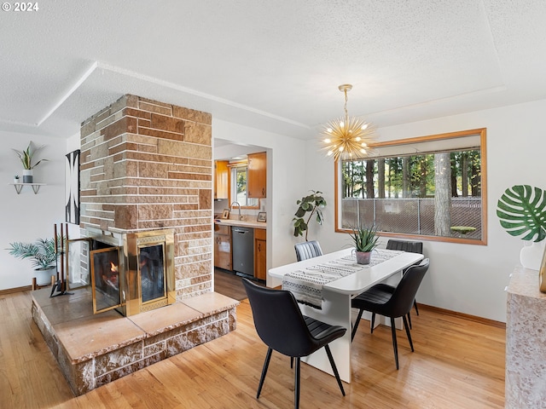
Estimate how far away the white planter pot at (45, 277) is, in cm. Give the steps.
Endpoints: (33, 273), (55, 273)
Actual size ≈ 31.4 cm
Apparent size = 55 − 33 = 22 px
Focal length ≈ 290 px
Depth = focal length × actual size / apparent size = 290 × 31.4 / 22 = 413.9 cm
